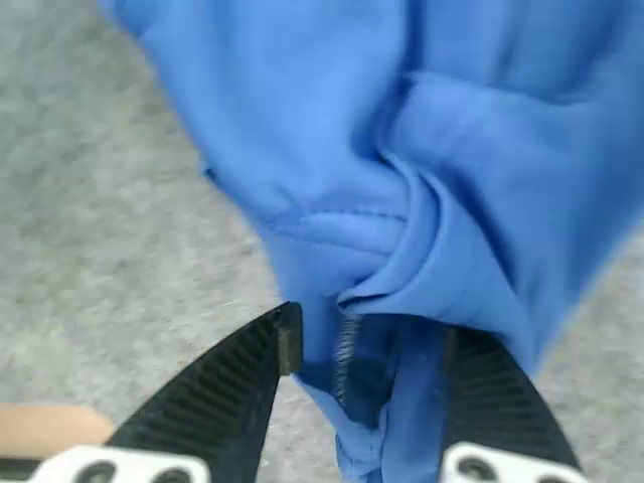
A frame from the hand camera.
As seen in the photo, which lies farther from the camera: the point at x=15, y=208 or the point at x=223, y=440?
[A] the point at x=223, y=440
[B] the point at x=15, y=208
B
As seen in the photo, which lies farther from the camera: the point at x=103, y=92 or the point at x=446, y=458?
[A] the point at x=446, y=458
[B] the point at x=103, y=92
B
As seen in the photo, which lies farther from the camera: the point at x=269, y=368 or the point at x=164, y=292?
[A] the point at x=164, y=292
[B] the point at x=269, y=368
A
